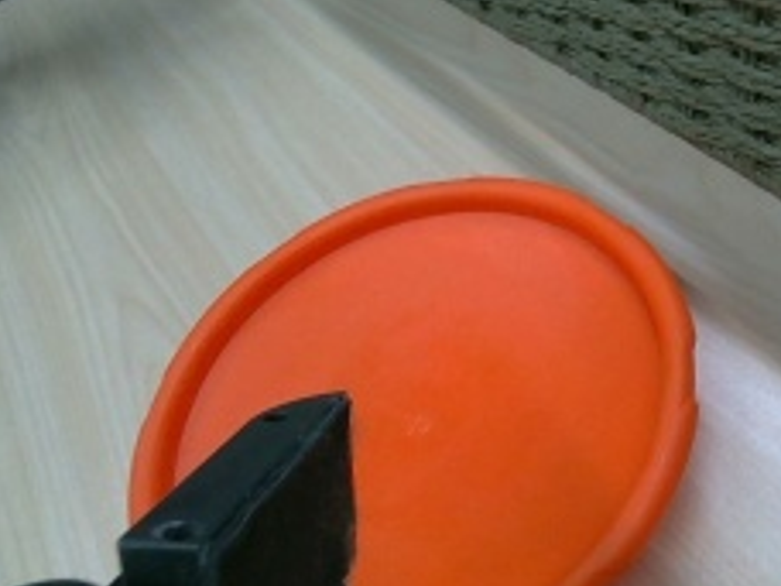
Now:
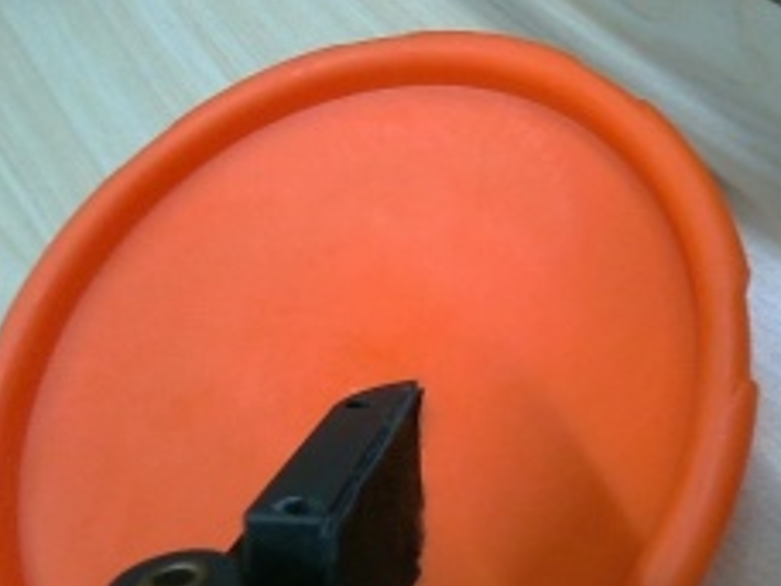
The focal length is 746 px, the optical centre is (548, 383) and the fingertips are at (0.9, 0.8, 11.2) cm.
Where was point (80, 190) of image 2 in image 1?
[213, 281]
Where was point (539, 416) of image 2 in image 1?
[550, 432]
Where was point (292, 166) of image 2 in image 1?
[378, 265]
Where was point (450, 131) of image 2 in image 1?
[493, 242]
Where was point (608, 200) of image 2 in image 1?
[600, 287]
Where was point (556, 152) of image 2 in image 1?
[567, 256]
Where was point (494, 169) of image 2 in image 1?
[524, 268]
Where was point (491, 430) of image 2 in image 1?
[514, 442]
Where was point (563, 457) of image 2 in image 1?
[564, 460]
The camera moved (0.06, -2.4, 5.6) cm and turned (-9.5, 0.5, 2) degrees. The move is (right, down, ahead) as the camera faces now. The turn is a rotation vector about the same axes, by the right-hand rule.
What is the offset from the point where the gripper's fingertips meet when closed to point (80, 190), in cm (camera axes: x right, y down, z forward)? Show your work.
In image 1: (213, 281)
Lens distortion: small
Corrected for the turn = (213, 281) rotated by (9.5, -0.5, -2) degrees = (187, 163)
Shift in x = 187 − 80 = 107 px
Pixels from centre = 187 − 548 = -361 px
Depth = (focal length × move right − pixels from centre × move ahead) / shift = (746 × 0.06 − (-361) × 5.6) / 107 = (44.76 − (-2021.6)) / 107 = 2066.36 / 107 = 19.3 cm
Right of the camera = (x − centre x) × depth / focal length = (80 − 548) × 19.3 / 746 = -12.1 cm
Down from the camera = (y − centre y) × depth / focal length = (190 − 383) × 19.3 / 746 = -5.0 cm
From the fingertips = (right, down, depth) − fingertips = (-12.1, -5.0, 19.3) − (0.9, 0.8, 11.2) = (-13.0, -5.8, 8.1) cm
Between the fingers? no
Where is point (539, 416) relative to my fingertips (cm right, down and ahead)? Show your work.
In image 1: (550, 432)
Lens distortion: small
Corrected for the turn = (550, 432) rotated by (9.5, -0.5, -2) degrees = (543, 308)
Shift in y = 308 − 416 = -108 px
Pixels from centre = 308 − 383 = -75 px
Depth = (focal length × move down − pixels from centre × move ahead) / shift = (746 × (-2.4) − (-75) × 5.6) / (-108) = (-1790.4 − (-420)) / (-108) = -1370.4 / (-108) = 12.7 cm
Right of the camera = (x − centre x) × depth / focal length = (539 − 548) × 12.7 / 746 = -0.2 cm
Down from the camera = (y − centre y) × depth / focal length = (416 − 383) × 12.7 / 746 = 0.6 cm
From the fingertips = (right, down, depth) − fingertips = (-0.2, 0.6, 12.7) − (0.9, 0.8, 11.2) = (-1.1, -0.2, 1.5) cm
Between the fingers? maybe
